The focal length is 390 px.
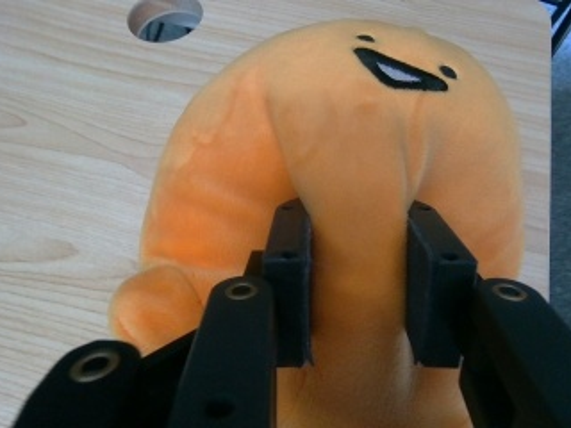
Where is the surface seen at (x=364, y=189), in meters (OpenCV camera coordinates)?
(0.021, -0.006, 0.100)

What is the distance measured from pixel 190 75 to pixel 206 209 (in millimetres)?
138

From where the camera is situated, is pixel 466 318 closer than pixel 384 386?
Yes

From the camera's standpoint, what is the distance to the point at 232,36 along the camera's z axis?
25.2 cm

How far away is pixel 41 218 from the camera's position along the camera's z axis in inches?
8.10

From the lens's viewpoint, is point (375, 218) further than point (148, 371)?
Yes

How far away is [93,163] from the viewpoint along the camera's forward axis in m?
0.218

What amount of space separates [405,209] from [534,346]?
0.172ft

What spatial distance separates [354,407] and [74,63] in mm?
256

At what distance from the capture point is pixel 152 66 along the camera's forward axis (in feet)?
0.804

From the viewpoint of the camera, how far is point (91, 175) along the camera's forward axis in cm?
21.5

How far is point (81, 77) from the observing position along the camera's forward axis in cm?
24.5

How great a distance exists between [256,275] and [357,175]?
0.038m

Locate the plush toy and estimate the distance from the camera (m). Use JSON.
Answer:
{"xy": [355, 134], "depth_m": 0.103}

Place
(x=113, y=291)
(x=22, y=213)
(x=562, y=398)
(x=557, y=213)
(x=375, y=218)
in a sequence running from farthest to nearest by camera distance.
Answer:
(x=557, y=213), (x=22, y=213), (x=113, y=291), (x=375, y=218), (x=562, y=398)

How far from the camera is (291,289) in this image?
0.257 ft

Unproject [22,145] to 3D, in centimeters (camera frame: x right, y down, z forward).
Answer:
(-14.6, -3.8, 22.6)

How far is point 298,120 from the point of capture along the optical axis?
110 millimetres
